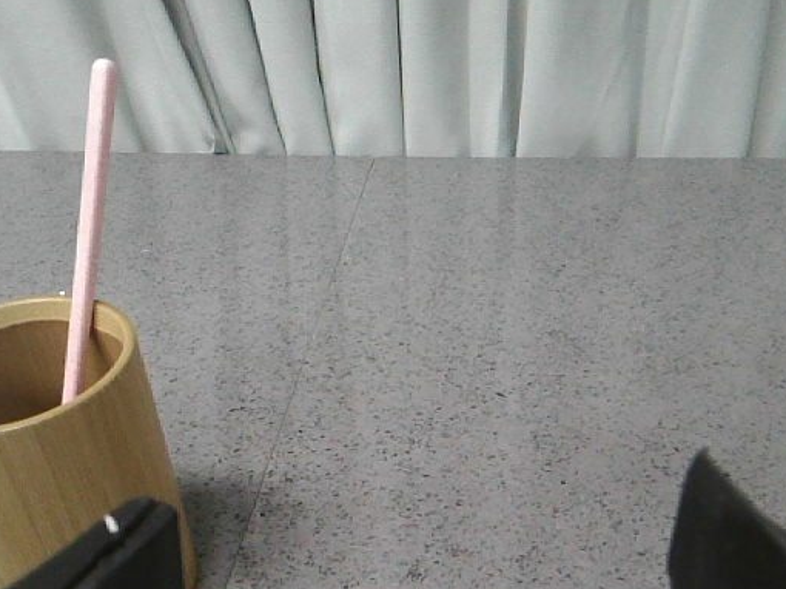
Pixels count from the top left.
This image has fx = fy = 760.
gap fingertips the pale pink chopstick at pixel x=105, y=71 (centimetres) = 20.9
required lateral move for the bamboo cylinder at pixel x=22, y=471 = left
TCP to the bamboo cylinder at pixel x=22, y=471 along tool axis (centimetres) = 11.7
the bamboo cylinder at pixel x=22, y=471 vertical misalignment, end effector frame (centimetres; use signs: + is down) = 5.6
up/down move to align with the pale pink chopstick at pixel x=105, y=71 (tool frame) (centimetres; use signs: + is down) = -6.5
